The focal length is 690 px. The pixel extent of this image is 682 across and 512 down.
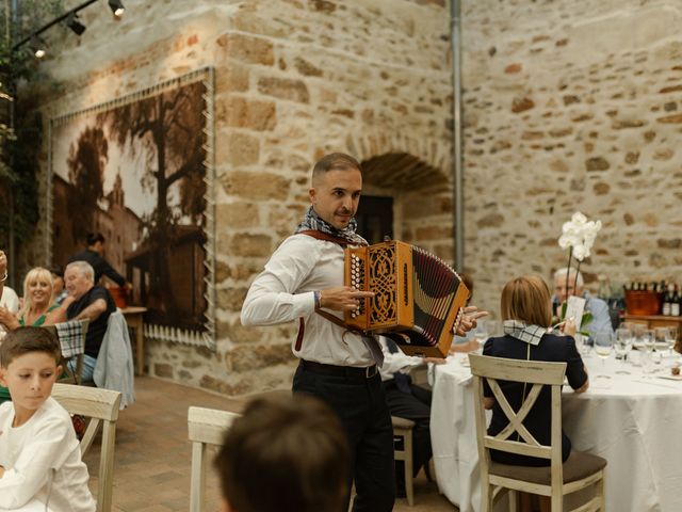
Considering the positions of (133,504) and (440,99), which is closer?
(133,504)

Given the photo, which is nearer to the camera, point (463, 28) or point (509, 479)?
point (509, 479)

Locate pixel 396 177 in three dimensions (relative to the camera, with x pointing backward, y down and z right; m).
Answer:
(-7.92, -0.90, 0.64)

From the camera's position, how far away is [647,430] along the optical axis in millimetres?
3062

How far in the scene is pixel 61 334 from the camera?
407cm

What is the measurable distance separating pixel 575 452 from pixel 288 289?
1697mm

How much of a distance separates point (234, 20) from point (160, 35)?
111 centimetres

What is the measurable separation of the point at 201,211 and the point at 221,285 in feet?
2.28

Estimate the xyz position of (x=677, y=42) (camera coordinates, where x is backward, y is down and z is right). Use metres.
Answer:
(-6.25, -1.93, 3.03)

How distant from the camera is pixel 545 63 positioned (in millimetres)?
7145

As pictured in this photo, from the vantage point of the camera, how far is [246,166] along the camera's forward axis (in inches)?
240

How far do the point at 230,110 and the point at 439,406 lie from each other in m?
3.47

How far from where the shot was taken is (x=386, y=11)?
719 cm

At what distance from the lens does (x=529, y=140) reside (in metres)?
7.27

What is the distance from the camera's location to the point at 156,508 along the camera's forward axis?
3.61 m

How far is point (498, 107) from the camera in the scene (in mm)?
7527

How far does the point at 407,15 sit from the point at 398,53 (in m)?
0.45

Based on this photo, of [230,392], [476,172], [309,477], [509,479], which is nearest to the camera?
[309,477]

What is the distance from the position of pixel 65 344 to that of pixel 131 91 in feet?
12.2

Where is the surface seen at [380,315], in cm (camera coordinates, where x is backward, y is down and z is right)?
(-229, 20, 13)

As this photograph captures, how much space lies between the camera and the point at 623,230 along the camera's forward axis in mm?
6602

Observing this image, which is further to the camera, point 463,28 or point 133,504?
point 463,28

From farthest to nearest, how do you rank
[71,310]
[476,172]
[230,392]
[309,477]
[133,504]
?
[476,172]
[230,392]
[71,310]
[133,504]
[309,477]
